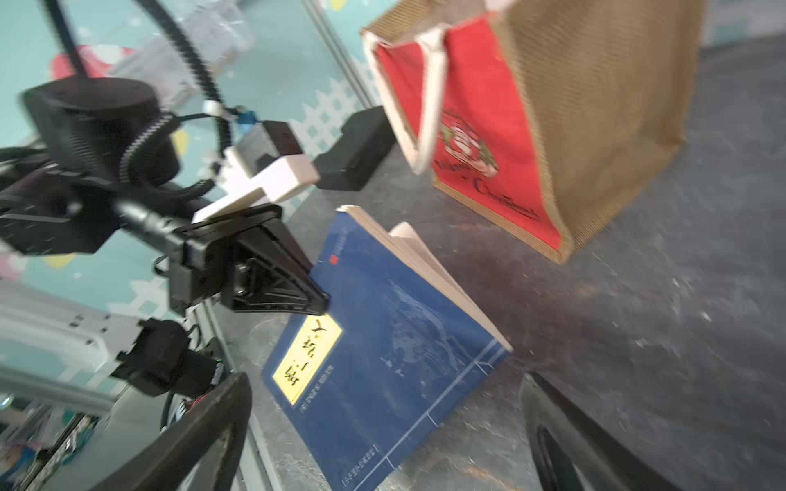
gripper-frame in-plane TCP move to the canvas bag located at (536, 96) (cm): 9.7 right and 8.5 up
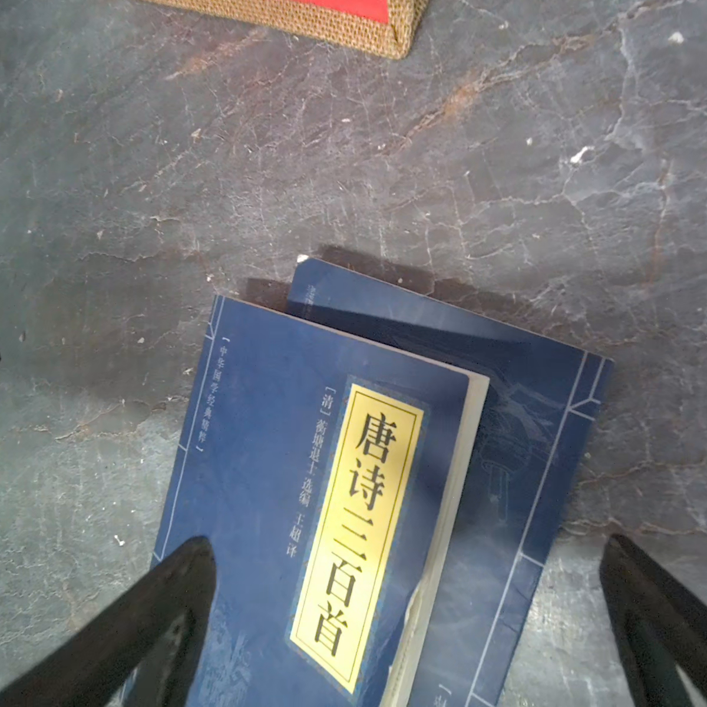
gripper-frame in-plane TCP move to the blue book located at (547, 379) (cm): 4.6 right and 1.7 up
